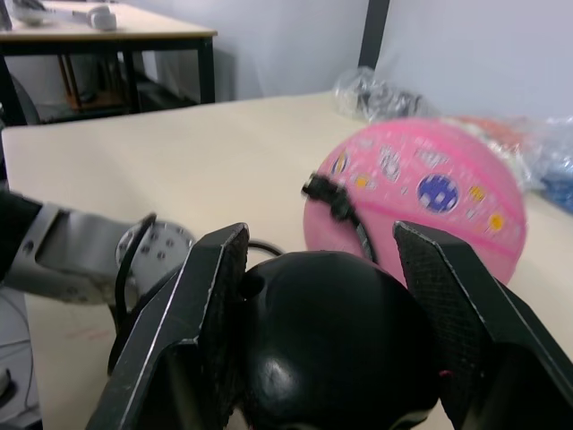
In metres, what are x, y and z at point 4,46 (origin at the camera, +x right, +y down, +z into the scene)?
(-0.885, -0.519, 1.071)

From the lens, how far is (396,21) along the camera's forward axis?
90.3 centimetres

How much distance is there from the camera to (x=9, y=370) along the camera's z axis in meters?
0.949

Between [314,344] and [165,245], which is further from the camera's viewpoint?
[165,245]

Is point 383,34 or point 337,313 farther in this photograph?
point 383,34

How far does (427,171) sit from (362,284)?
0.174 m

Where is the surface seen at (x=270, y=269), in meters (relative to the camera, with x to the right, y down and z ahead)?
(-0.004, 0.013, 0.082)

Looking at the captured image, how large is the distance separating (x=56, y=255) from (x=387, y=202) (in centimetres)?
22.4

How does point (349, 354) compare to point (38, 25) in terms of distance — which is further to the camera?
point (38, 25)

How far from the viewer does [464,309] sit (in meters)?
0.063

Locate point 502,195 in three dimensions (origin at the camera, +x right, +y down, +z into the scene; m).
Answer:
(0.141, -0.011, 0.228)

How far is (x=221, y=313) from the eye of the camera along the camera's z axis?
0.068 metres

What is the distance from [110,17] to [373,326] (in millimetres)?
1525

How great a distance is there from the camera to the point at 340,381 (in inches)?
2.44

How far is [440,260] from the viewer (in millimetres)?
71

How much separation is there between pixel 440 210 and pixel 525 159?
38.3cm

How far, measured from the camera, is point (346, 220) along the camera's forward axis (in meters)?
0.220

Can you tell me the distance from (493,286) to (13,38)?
145.8cm

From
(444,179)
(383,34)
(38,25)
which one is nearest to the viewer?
(444,179)

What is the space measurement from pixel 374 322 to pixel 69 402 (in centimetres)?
25.5

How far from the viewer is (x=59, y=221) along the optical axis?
0.243m

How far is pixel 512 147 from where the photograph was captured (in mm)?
533

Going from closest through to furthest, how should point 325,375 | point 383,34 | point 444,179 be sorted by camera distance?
point 325,375, point 444,179, point 383,34
